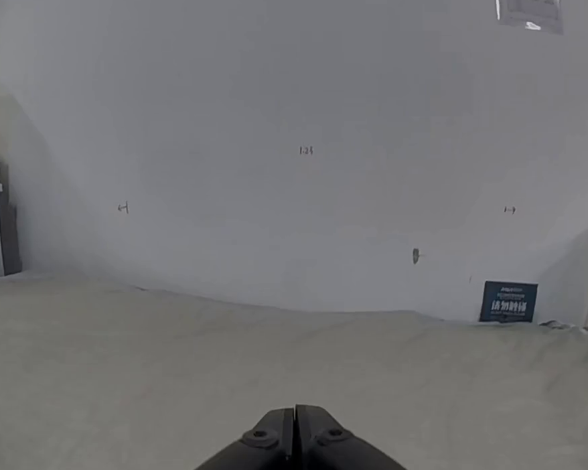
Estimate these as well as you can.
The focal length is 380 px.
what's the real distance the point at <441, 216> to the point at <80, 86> 135.3 cm.
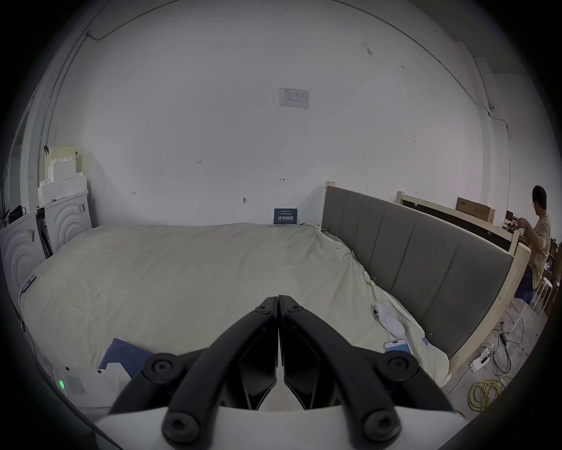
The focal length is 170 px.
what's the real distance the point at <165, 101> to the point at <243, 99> 64.3 cm.
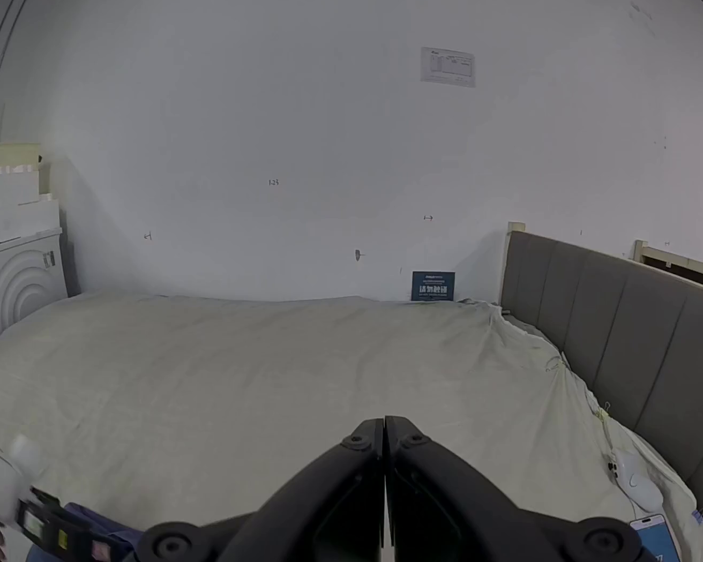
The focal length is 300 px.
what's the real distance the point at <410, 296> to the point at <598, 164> 110.3 cm.
